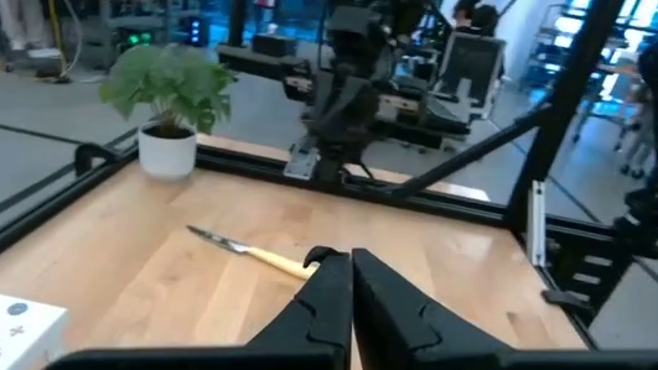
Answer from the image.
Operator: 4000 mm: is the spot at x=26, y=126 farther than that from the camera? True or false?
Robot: False
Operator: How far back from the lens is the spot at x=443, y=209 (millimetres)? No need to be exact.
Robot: Approximately 767 mm
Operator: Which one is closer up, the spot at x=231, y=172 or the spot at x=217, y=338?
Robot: The spot at x=217, y=338
